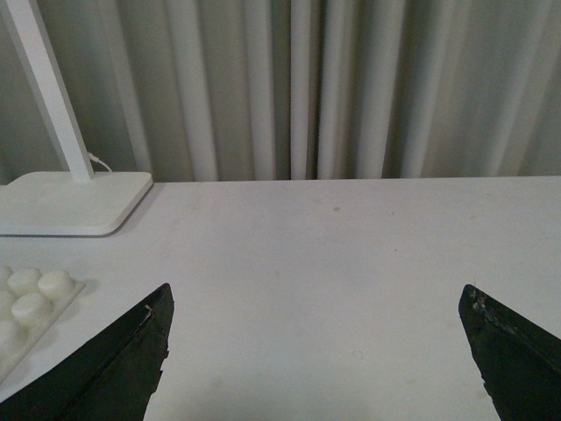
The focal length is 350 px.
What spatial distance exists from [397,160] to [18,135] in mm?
655

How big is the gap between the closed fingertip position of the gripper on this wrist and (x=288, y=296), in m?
0.253

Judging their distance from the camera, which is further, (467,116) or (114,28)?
(467,116)

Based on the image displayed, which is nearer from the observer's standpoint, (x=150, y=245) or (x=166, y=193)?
(x=150, y=245)

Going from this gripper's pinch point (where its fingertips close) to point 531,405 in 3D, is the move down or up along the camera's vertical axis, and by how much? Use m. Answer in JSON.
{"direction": "down", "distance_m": 0.019}

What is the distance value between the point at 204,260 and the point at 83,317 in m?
0.132

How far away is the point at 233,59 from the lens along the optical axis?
1.776ft

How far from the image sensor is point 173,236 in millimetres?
448

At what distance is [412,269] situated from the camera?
380mm

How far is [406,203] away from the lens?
20.46 inches

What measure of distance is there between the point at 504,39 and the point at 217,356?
57.3cm

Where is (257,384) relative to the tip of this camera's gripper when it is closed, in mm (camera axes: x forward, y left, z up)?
(163, 26, -106)

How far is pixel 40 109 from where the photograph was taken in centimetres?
51.8

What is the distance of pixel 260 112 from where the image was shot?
558 millimetres

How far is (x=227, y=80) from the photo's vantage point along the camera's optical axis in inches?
21.96

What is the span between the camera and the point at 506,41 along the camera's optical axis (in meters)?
0.503

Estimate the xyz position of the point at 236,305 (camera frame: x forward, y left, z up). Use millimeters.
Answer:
(338, 43, -88)

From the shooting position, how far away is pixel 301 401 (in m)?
0.251

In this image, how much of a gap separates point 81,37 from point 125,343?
592 mm

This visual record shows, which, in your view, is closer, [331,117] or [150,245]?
[150,245]

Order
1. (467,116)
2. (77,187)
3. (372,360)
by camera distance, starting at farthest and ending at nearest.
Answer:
(467,116)
(77,187)
(372,360)

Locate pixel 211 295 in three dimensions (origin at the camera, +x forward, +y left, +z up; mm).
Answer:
(351, 70, -81)

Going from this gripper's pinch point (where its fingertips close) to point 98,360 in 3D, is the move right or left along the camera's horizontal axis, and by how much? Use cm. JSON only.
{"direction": "left", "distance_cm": 4.4}

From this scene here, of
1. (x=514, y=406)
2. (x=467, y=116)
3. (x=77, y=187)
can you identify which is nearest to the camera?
(x=514, y=406)

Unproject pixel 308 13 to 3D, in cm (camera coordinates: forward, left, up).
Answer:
(46.9, -3.8, 27.2)

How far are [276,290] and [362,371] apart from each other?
4.63 inches

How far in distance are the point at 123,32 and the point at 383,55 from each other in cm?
37.4
